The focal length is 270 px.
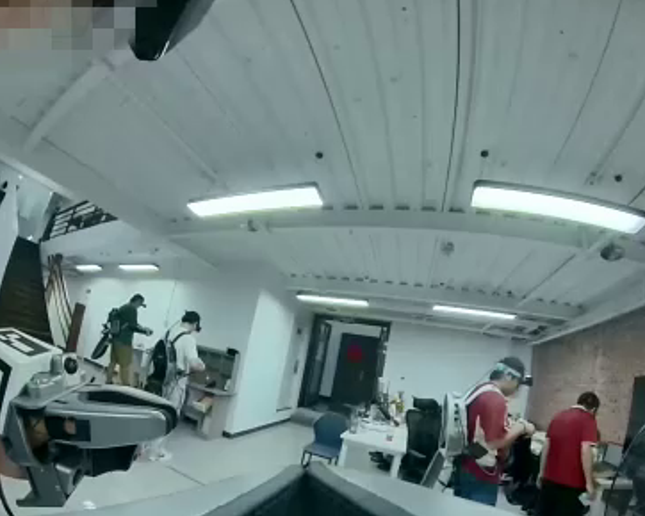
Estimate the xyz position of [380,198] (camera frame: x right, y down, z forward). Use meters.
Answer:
(0.517, -0.545, 2.487)

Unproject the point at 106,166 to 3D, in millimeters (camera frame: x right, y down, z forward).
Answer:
(-2230, -1111, 2441)

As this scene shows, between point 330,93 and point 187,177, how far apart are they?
1.67m

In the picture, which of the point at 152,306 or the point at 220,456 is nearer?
the point at 220,456

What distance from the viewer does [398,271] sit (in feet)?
12.65

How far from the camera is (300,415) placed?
17.157 feet

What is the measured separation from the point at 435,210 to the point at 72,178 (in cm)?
368.6

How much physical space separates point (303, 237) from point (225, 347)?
2089 mm

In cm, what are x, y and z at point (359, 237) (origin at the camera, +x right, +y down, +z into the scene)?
(42.3, -24.3, 321.1)

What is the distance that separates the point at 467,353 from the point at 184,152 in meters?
5.33

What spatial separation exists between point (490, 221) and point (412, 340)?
3326 mm

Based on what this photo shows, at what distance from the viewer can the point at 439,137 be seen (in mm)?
1755

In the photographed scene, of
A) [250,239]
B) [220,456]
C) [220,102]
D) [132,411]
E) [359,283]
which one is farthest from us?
[359,283]

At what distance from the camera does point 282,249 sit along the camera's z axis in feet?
12.86

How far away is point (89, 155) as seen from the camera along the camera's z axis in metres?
2.27

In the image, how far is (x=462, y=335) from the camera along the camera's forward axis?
477.6cm

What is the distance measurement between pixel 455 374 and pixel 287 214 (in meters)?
4.15

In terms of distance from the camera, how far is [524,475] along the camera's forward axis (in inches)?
65.72

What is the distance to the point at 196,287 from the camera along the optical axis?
4493 millimetres

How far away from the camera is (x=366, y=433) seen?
230.7 centimetres

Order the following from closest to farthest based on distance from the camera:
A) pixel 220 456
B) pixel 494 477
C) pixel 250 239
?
pixel 494 477
pixel 220 456
pixel 250 239

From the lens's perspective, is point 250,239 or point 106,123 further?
point 250,239

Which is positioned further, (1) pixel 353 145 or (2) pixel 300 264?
(2) pixel 300 264
